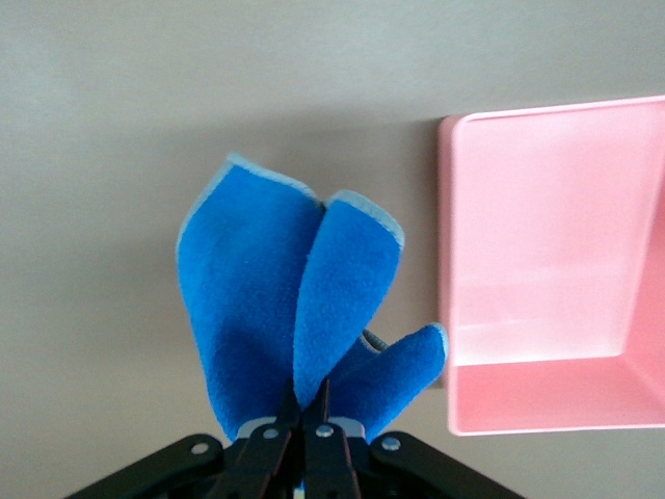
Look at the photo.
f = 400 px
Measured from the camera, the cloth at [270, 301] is 6.2 inches away.
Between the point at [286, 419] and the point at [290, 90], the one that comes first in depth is the point at [286, 419].
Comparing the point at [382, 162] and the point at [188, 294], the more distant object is the point at [382, 162].
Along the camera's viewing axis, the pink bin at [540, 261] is 17.7 inches out.
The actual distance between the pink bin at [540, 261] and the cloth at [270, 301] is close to 15.3 inches.
